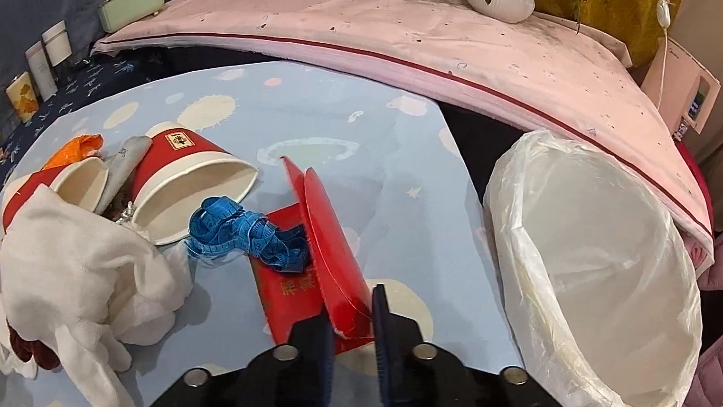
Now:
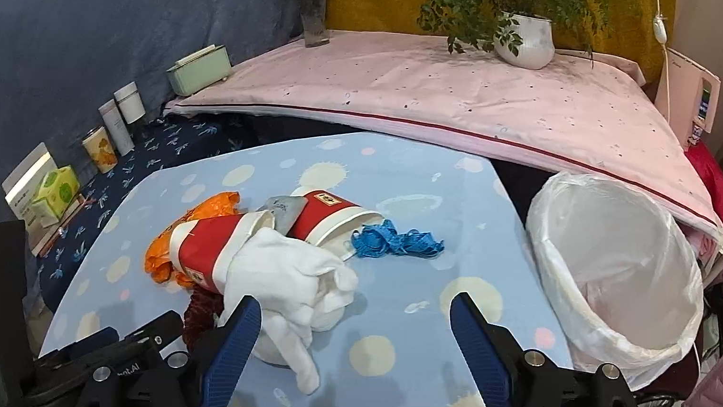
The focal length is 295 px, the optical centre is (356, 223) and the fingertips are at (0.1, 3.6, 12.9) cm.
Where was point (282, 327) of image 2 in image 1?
[71, 345]
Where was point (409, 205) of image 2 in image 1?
[306, 153]
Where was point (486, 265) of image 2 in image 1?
[411, 261]
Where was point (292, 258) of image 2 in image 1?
[70, 240]
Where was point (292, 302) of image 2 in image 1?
[67, 312]
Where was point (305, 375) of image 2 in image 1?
out of view
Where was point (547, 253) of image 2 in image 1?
[519, 252]
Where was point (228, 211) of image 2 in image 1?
[72, 161]
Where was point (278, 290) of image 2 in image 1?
[47, 291]
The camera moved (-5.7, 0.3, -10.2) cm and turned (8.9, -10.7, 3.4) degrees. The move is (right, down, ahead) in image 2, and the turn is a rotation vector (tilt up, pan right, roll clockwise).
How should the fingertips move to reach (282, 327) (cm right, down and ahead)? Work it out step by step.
In image 1: (71, 345)
Lens distortion: too large to triangulate
Estimated depth ≈ 18.8 cm
Right of the camera ≈ -5.0 cm
Down from the camera ≈ 7.1 cm
Offset = (right, down, depth) - fingertips = (-5.0, 7.1, 18.8) - (0.1, 3.6, 12.9) = (-5.1, 3.5, 5.9) cm
Between the fingers? no
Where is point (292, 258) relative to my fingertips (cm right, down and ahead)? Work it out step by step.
In image 1: (70, 240)
Lens distortion: too large to triangulate
Estimated depth ≈ 18.9 cm
Right of the camera = (x - centre x) × depth / focal length = (292 - 356) × 18.9 / 295 = -4.1 cm
Down from the camera = (y - centre y) × depth / focal length = (258 - 223) × 18.9 / 295 = 2.2 cm
Offset = (right, down, depth) - fingertips = (-4.1, 2.2, 18.9) - (0.1, 3.6, 12.9) = (-4.2, -1.4, 6.0) cm
Between the fingers? no
